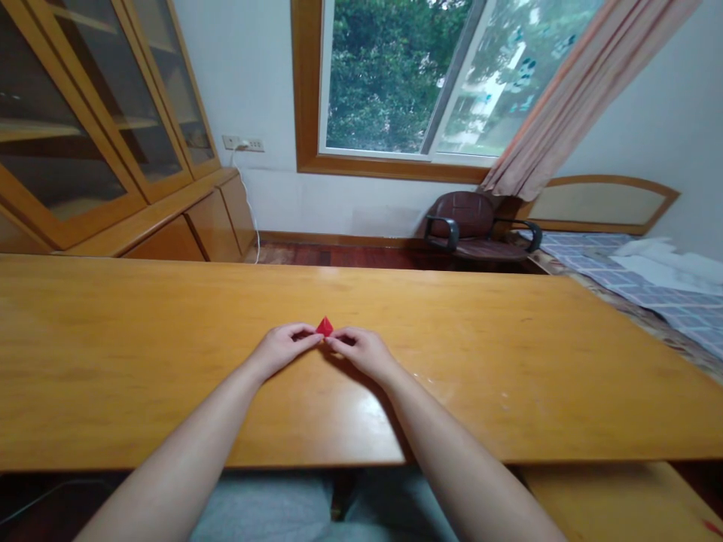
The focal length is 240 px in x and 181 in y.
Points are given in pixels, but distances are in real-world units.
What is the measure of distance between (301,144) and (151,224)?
1099 millimetres

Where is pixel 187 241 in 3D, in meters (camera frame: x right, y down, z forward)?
(-0.748, -0.172, 0.935)

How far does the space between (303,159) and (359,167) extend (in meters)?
0.365

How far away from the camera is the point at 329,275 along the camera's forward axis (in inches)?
24.85

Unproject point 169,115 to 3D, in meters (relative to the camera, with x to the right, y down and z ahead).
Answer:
(-0.803, -0.869, 0.900)

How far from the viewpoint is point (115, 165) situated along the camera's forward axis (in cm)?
68.3

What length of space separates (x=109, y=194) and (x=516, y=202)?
219.6 centimetres

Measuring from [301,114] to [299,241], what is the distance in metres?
1.093

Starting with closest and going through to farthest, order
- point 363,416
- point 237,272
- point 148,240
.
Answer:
point 363,416
point 237,272
point 148,240

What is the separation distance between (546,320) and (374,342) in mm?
450

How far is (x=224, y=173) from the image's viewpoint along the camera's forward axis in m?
1.336

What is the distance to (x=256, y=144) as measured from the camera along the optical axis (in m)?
1.367

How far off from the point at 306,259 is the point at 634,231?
99.53 inches

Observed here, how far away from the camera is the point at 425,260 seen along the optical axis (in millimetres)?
2023

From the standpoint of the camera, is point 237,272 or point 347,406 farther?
point 237,272

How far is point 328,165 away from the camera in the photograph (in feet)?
4.954

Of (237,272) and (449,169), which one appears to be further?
(449,169)

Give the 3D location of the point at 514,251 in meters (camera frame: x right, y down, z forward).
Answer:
(0.953, -0.162, 1.591)

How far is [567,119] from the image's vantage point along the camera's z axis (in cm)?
137.9

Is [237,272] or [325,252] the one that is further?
[325,252]

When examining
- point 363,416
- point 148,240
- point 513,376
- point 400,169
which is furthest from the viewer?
point 400,169

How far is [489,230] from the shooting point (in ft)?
5.892

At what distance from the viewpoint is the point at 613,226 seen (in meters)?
1.937
